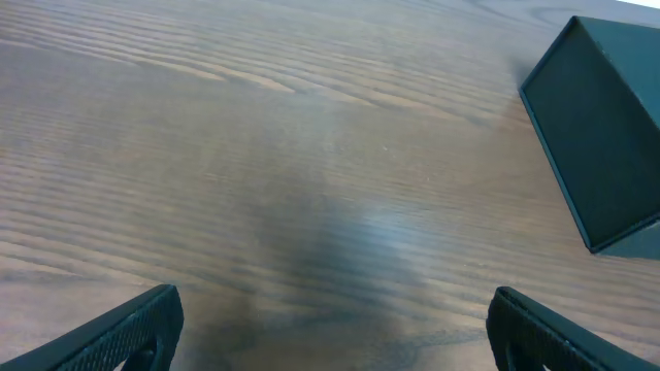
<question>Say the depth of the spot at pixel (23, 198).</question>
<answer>20.7 centimetres.</answer>
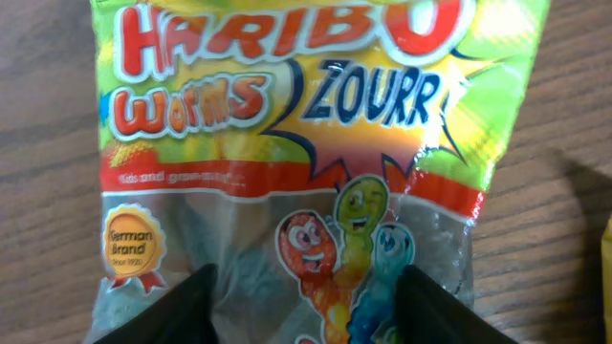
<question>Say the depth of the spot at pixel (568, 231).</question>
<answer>9.6 centimetres.</answer>
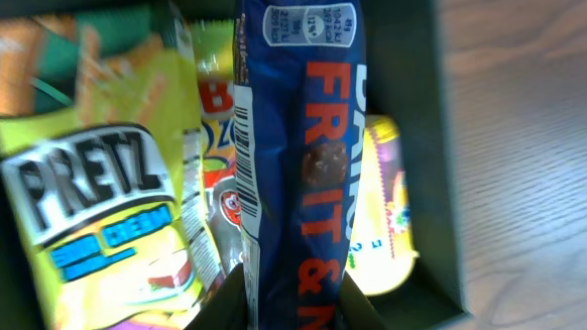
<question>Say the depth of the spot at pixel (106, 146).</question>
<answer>12.0 centimetres.</answer>
